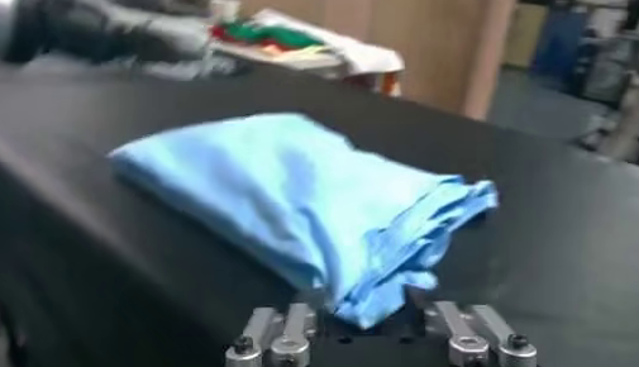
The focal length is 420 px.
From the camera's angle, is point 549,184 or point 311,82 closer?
point 549,184

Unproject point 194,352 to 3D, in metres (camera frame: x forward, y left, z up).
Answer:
(0.228, 0.068, -0.092)

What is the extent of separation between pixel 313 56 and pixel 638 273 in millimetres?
915

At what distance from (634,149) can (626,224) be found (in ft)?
6.863

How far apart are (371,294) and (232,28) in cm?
99.9

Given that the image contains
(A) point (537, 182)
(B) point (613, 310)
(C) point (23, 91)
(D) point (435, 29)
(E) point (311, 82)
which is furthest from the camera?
(D) point (435, 29)

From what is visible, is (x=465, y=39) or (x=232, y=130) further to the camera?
(x=465, y=39)

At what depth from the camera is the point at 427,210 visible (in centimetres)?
30.2

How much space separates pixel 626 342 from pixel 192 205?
11.48 inches

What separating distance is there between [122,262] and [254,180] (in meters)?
0.097

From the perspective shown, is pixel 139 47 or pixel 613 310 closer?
pixel 613 310

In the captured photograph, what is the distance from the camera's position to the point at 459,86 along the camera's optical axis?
6.606 feet

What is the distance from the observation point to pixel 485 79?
1.609 meters

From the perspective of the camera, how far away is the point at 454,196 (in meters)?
0.331

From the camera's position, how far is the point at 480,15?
6.145ft

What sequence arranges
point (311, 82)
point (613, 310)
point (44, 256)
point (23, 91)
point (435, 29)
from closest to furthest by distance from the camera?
point (613, 310), point (44, 256), point (23, 91), point (311, 82), point (435, 29)

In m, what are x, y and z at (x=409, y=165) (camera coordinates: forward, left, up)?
(0.458, -0.101, 0.020)

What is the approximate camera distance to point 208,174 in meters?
0.307

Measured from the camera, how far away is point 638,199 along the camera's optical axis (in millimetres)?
440

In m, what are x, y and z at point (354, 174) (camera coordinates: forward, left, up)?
(0.336, -0.029, 0.008)

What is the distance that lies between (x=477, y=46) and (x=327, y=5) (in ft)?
2.770

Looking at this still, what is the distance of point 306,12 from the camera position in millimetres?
2368

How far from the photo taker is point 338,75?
1.182m
